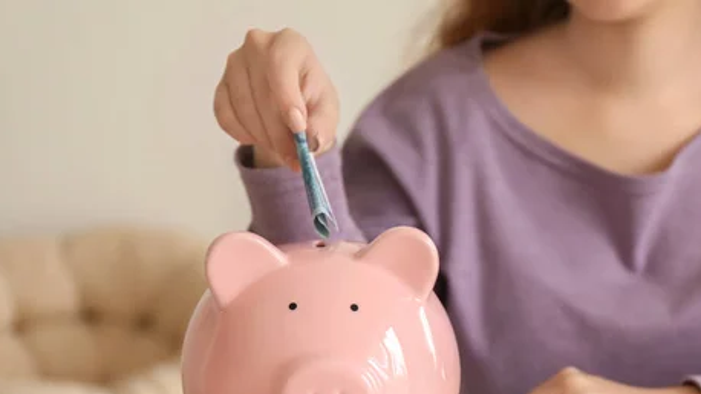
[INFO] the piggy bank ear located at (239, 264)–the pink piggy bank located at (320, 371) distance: 3 inches.
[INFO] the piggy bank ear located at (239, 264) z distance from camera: 35 inches.
